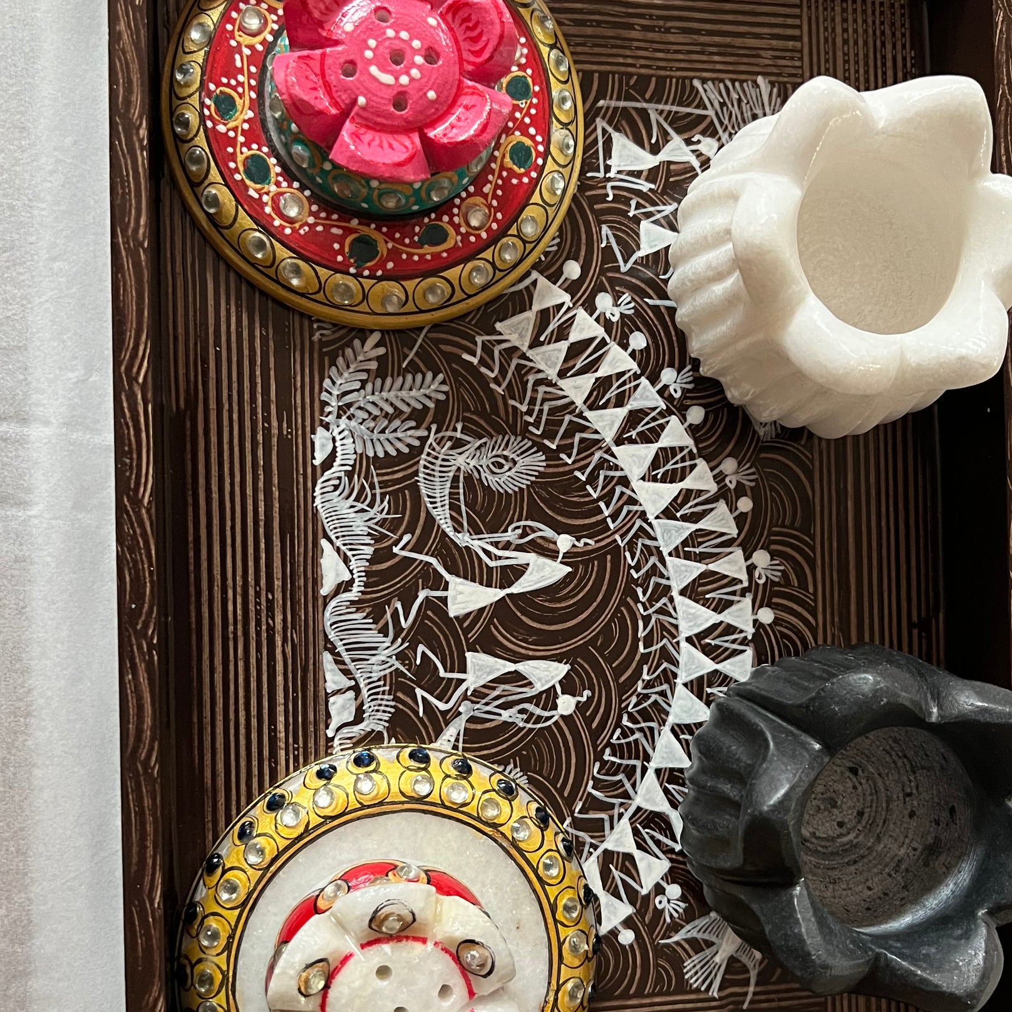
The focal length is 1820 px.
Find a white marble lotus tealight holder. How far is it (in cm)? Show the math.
Location: (855, 253)
Opposite edges: (701, 361), (989, 161)
Size in pixels = sqrt((989 - 701)^2 + (361 - 161)^2) = 351 px
Actual size: about 8.0 cm
Distance from the camera = focal length * actual size / size in pixels = 1820 * 8.0 / 351 = 41.5 cm
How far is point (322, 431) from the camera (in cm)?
43.1
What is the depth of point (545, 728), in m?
0.44
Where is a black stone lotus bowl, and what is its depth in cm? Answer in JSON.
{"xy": [873, 825], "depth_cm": 43.2}
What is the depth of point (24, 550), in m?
0.46
